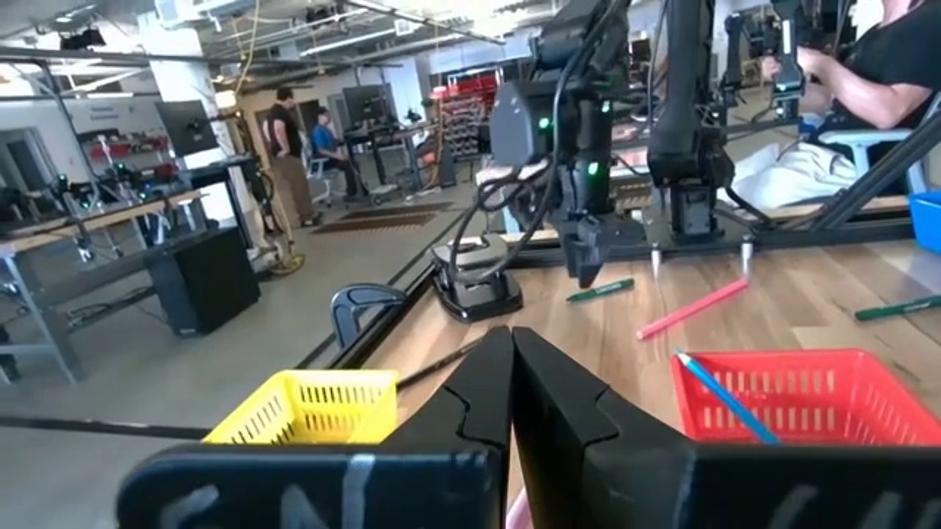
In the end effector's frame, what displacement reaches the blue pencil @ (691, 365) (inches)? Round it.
Right by 5 in / down by 4 in / forward by 7 in.
